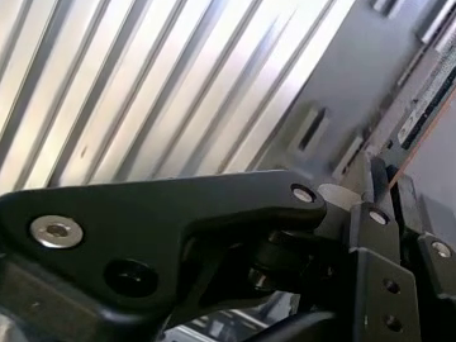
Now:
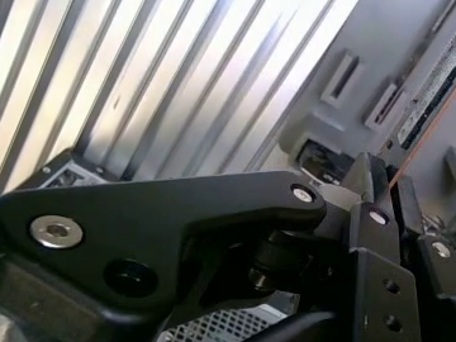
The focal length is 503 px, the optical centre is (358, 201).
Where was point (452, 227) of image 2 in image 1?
hidden
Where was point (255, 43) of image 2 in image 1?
[221, 95]
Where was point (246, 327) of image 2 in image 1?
out of view
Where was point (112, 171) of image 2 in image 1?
hidden
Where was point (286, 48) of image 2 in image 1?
[253, 100]
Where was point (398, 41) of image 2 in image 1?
[365, 92]
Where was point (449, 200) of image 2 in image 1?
hidden
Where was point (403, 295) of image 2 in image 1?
on the gripper
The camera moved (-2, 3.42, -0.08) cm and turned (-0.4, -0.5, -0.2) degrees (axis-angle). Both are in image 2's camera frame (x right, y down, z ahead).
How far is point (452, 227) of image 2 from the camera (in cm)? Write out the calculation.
Match in image 1: hidden, so can't triangulate
Depth by eye ≈ 41.0 cm
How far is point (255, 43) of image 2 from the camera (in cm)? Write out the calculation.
Match in image 1: (221, 95)
Lens distortion: small
With the camera's turn undone = (221, 95) rotated by (0.4, 0.5, 0.2) degrees = (226, 91)
Disparity in y = 91 - 43 = 48 px
Pixels from centre = 91 - 201 = -110 px
Depth = (focal length · move down - pixels from centre · move ahead) / disparity = (503 · 3.42 - (-110) · (-0.08)) / 48 = (1720.26 - 8.8) / 48 = 1711.46 / 48 = 35.7 cm
